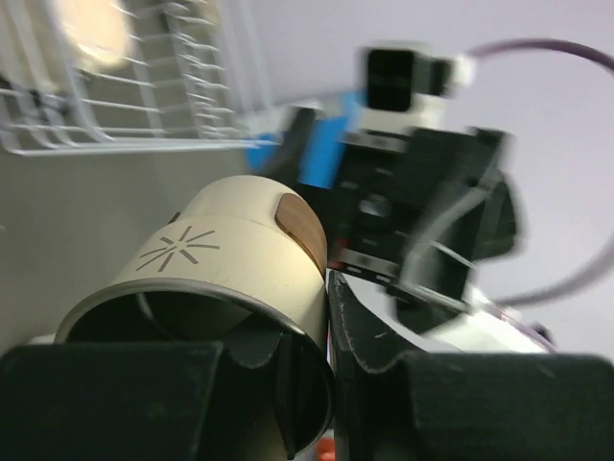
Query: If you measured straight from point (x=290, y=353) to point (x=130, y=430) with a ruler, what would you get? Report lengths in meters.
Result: 0.057 meters.
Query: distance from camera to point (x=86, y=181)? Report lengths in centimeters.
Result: 39.1 centimeters.
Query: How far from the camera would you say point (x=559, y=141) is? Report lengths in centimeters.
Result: 69.0 centimeters.
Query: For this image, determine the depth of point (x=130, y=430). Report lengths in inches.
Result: 1.2 inches.
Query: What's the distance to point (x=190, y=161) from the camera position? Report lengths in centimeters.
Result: 57.7 centimeters.
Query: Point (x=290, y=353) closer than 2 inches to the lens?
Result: No.
